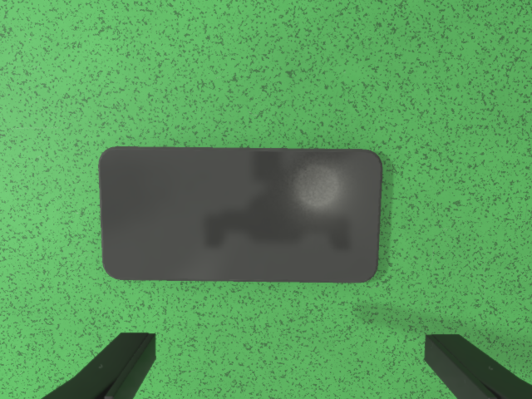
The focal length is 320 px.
[request] From the gripper's perspective, how far above or below its aim is the phone @ column 240, row 214 (cm)? Answer in a sentence.
[reply] Relative to where the jaws point in the wrist view, the phone @ column 240, row 214 is 3.6 centimetres up.
[request] Lateral offset, tool tip to the phone @ column 240, row 214 (cm)? Answer in a sentence.
[reply] The left/right gap between the gripper fingers and the phone @ column 240, row 214 measures 2.2 centimetres to the left.
[request] need to line the fingers up with the spot at column 37, row 128, which way, left or right? Answer in a sentence.
[reply] The spot at column 37, row 128 lies to the gripper's left.
[request] How should I move — left/right, up/down — so the gripper aims at the spot at column 29, row 371 (cm)? Answer in a sentence.
[reply] In the wrist camera view, aligning the jaws with the spot at column 29, row 371 takes a move of 15.3 centimetres to the left and 6.3 centimetres down.
[request] tcp to the phone @ column 240, row 214 along the approach axis, how far
Measure in cm. Answer in a sentence.
[reply] Measured along the approach axis, the fingertips are short of the phone @ column 240, row 214 by 7.3 centimetres.
